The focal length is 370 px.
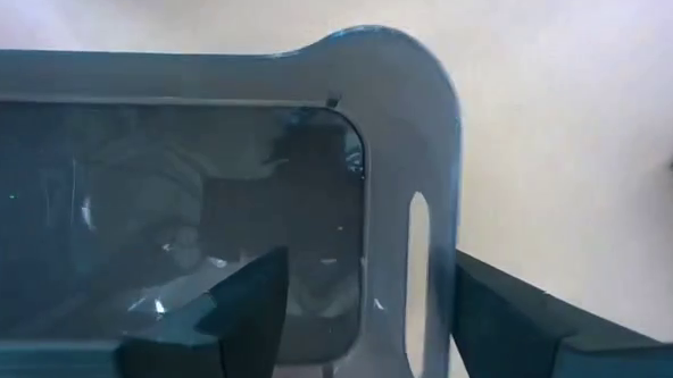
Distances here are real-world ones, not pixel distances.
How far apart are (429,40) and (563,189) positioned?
0.301 feet

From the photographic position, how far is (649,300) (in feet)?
0.58

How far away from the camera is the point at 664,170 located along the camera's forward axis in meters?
0.17

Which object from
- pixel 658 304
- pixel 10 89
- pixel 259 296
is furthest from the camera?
pixel 658 304

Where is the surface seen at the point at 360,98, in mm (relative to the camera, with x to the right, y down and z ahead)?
(10, -37, 152)

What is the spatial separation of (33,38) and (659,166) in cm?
28.1

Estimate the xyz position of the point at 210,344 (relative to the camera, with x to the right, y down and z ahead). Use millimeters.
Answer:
(-19, 23, 54)

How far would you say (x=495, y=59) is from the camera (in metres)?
0.16

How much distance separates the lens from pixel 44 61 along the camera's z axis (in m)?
0.15

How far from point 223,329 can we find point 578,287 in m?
0.18

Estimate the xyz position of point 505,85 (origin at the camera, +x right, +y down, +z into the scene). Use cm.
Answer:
(7.4, -4.6, 16.4)

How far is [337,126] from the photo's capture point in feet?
0.53

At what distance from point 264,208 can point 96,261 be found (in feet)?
0.26

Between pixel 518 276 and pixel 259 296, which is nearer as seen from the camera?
pixel 259 296

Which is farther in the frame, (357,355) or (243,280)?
(357,355)

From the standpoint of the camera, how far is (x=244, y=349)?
6.7 centimetres

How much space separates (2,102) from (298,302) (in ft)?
0.50

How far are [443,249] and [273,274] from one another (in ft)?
0.16

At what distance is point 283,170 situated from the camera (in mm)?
162

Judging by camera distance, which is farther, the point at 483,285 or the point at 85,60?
the point at 85,60

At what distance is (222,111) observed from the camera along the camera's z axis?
0.16m

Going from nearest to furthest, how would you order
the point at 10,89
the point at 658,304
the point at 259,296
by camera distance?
the point at 259,296
the point at 10,89
the point at 658,304

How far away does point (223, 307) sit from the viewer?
0.07 m
